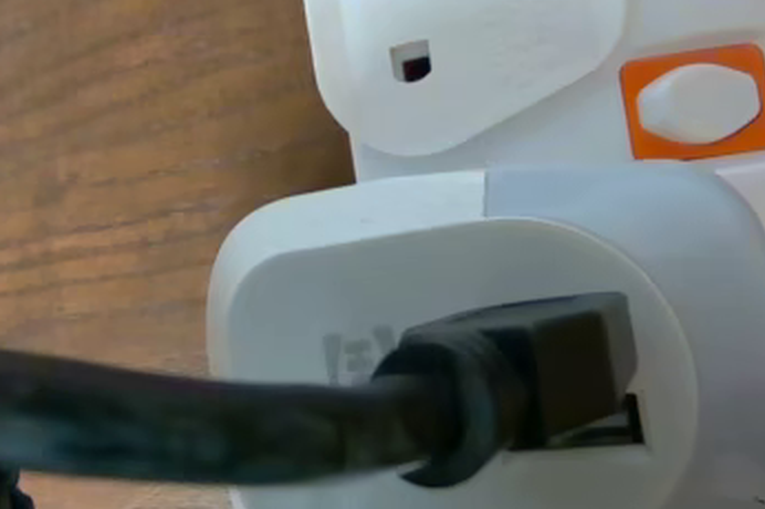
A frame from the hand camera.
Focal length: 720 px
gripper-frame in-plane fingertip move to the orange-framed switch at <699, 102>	right 49mm / up 44mm
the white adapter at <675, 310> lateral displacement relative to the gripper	right 32mm
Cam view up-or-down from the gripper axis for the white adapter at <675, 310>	up
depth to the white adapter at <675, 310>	70mm
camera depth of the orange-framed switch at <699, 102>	101mm
